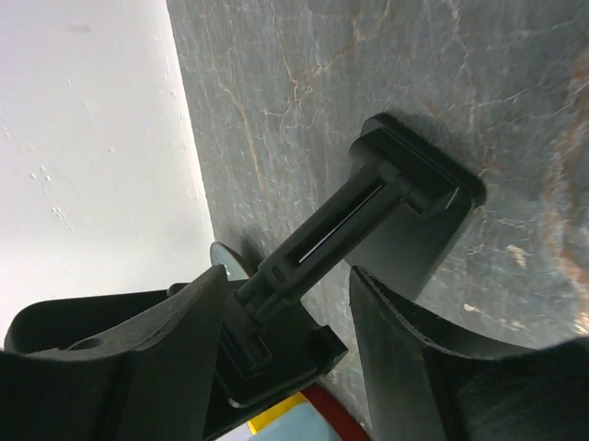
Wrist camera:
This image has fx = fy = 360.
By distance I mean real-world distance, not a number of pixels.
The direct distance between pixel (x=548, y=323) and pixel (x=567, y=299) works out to 0.018 m.
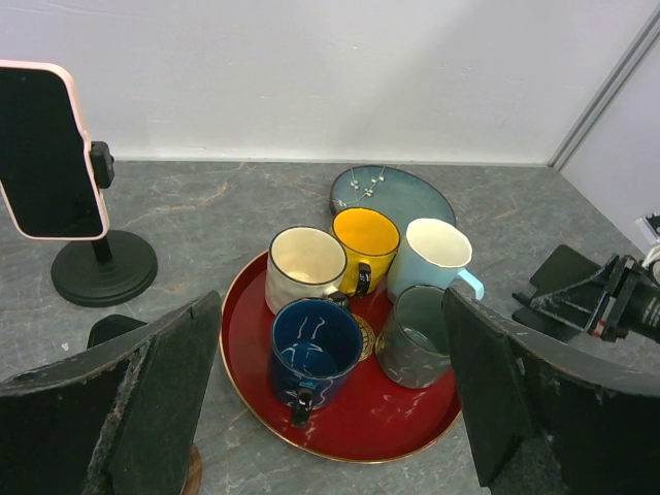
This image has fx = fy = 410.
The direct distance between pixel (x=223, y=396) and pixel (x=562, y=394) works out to 0.396 m.
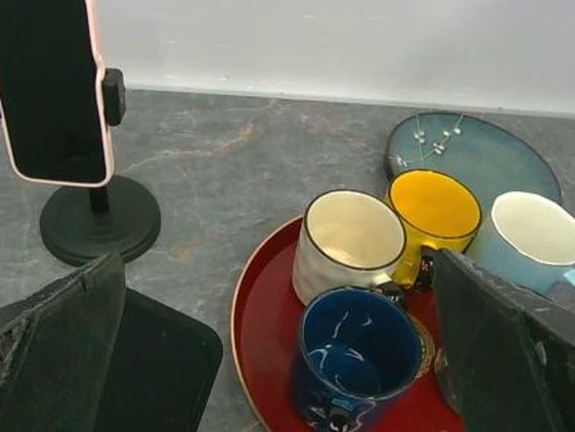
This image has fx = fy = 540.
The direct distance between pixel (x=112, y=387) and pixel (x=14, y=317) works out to 0.202 m.
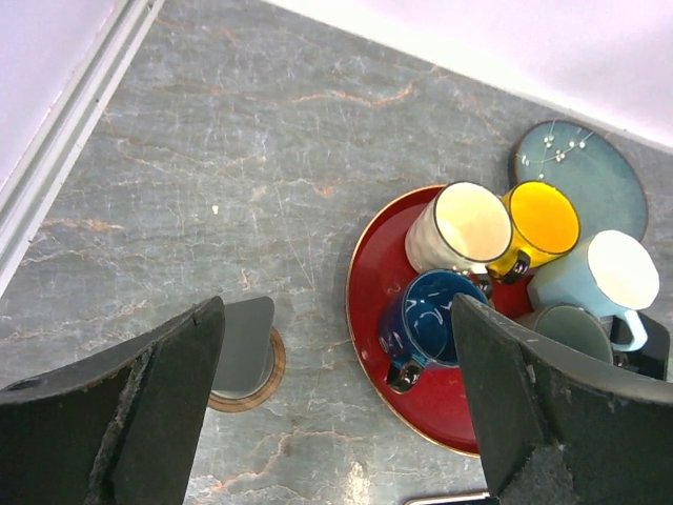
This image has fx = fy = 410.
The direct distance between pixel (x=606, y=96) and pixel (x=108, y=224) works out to 0.718 m.
